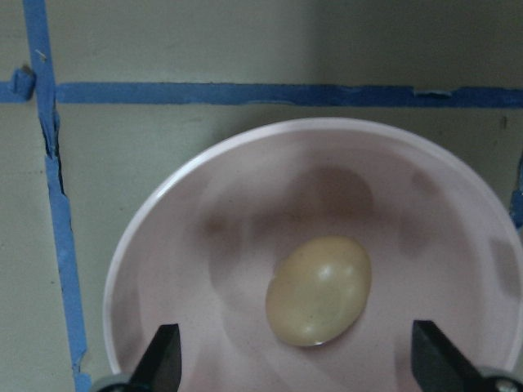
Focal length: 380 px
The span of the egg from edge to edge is 0.047 metres.
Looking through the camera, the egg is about 0.166 metres away.
